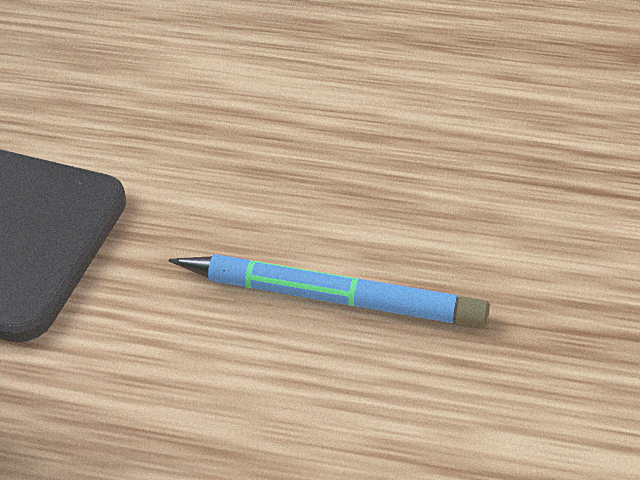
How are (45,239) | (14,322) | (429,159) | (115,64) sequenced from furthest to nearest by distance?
1. (115,64)
2. (429,159)
3. (45,239)
4. (14,322)

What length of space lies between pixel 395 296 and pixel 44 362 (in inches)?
4.50

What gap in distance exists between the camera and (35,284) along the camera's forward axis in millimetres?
379

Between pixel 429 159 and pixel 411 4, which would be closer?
pixel 429 159

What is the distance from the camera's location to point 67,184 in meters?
0.409

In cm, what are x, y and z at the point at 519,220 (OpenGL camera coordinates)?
(7.0, 0.7, -40.2)

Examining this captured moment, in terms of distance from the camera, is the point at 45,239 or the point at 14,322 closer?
the point at 14,322

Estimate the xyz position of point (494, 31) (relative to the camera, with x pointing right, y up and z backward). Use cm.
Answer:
(7.2, 8.6, -47.3)

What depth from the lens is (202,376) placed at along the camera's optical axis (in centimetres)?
36.2

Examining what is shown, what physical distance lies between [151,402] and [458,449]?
9.5cm

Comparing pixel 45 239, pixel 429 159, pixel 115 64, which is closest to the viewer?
pixel 45 239

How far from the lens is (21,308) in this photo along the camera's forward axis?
37.2 centimetres

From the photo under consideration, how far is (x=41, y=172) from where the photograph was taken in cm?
41.4

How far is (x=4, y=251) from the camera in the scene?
38.9 centimetres

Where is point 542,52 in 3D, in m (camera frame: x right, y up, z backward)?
(0.090, 0.075, -0.463)

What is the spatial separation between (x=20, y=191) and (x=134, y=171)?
1.66 inches

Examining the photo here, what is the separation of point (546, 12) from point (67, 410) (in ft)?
0.850

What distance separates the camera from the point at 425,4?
0.486m

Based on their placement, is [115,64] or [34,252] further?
[115,64]

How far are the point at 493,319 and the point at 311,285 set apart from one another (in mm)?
60

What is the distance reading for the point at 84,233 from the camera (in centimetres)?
39.3

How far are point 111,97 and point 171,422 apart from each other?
0.510 feet

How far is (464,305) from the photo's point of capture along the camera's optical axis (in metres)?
0.366
